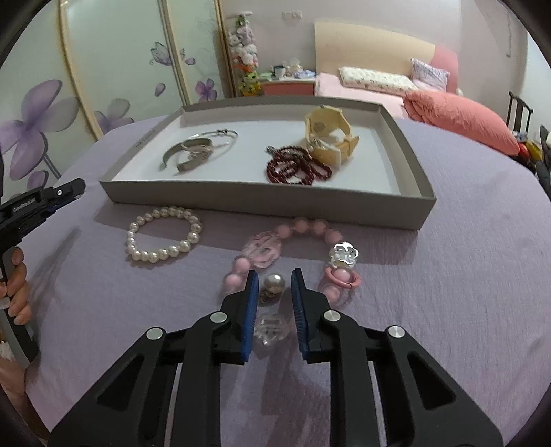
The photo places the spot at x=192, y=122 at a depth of 31.3 cm.
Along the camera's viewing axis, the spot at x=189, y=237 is 15.4 cm out.
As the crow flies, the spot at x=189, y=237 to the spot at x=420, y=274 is 17.3 cm.
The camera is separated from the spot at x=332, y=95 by 121.3 cm.
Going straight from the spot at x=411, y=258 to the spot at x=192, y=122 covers 36.0 cm.
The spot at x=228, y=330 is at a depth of 7.2 cm.
